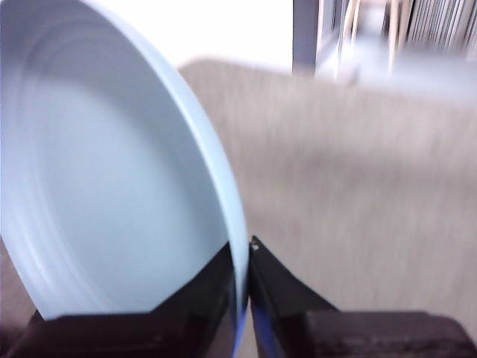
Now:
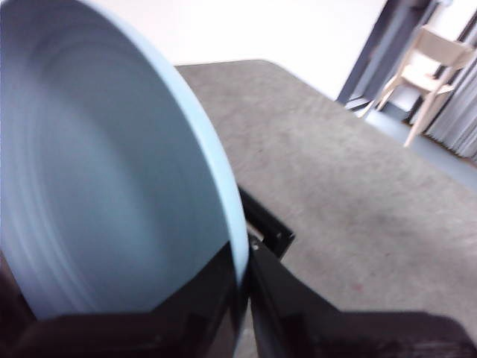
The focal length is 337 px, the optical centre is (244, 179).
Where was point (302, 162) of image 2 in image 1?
[239, 133]
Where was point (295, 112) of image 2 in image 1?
[229, 90]
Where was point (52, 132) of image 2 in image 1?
out of view
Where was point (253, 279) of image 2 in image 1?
on the gripper
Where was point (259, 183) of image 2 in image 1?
hidden
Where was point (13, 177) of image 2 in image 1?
out of view
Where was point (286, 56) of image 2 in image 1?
[216, 40]
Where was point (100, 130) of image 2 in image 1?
out of view
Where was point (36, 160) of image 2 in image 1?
out of view
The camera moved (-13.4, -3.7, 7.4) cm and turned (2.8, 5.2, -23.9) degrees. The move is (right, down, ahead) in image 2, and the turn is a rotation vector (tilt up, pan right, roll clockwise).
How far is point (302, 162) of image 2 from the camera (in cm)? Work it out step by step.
Match in image 1: (239, 133)
Lens distortion: small
With the camera's turn undone = (239, 133) rotated by (-2.8, -5.2, 23.9) degrees = (225, 145)
Shift in x = 225 - 302 = -77 px
Pixels from centre = 225 - 244 = -19 px
Depth = (focal length * move right - pixels from centre * move ahead) / shift = (337 * (-13.4) - (-19) * 7.4) / (-77) = (-4515.8 - (-140.6)) / (-77) = -4375.2 / (-77) = 56.8 cm
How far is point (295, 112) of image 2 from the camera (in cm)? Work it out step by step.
Match in image 1: (229, 90)
Lens distortion: small
With the camera's turn undone = (229, 90) rotated by (-2.8, -5.2, 23.9) degrees = (233, 102)
Shift in x = 233 - 295 = -62 px
Pixels from centre = 233 - 244 = -11 px
Depth = (focal length * move right - pixels from centre * move ahead) / shift = (337 * (-13.4) - (-11) * 7.4) / (-62) = (-4515.8 - (-81.4)) / (-62) = -4434.4 / (-62) = 71.5 cm
